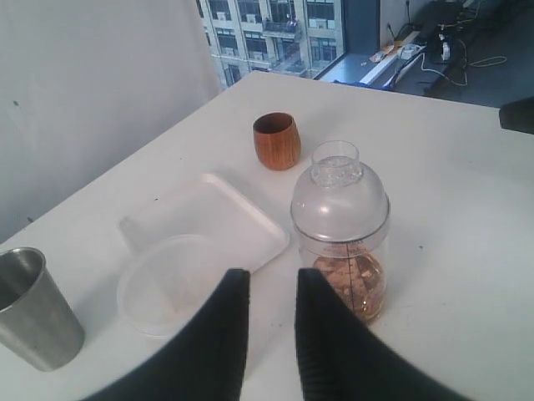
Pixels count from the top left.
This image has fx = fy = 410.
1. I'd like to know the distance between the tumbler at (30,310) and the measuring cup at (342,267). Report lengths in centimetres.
30.6 cm.
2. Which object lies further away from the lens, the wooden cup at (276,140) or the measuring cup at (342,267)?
The wooden cup.
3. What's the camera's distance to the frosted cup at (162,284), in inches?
21.2 in.
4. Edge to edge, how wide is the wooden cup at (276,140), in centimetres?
7.7 cm.
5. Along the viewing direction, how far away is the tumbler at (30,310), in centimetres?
40.7 cm.
